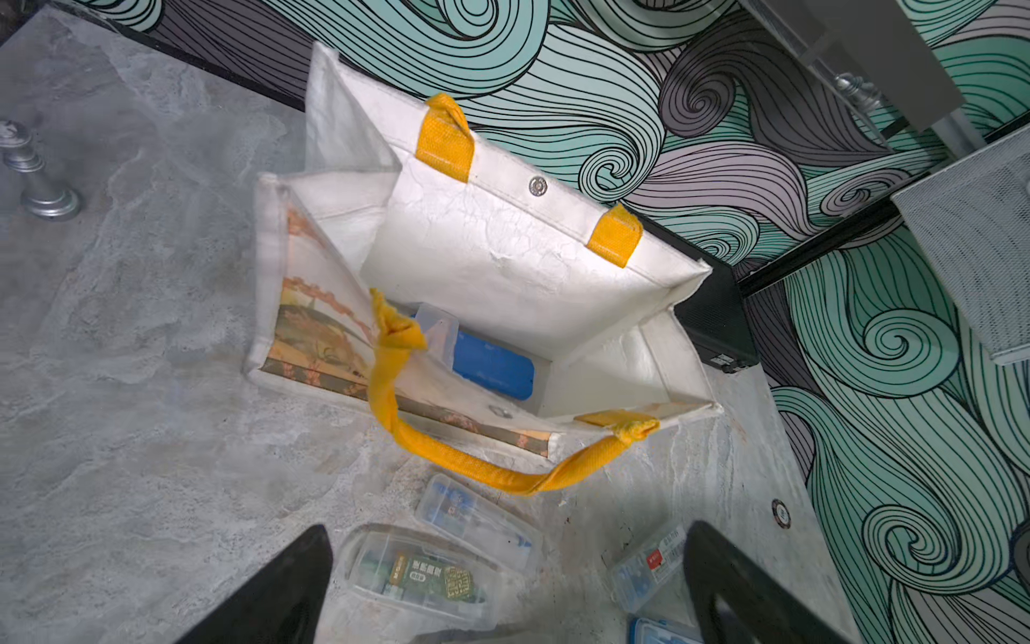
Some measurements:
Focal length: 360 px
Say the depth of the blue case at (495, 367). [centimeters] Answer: 40.4
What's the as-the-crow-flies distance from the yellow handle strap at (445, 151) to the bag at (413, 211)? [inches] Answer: 1.8
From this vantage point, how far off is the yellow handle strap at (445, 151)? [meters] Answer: 0.250
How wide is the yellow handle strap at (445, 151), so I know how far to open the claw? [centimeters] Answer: 3.7
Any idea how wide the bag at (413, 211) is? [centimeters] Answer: 28.5
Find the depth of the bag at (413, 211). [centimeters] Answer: 26.5
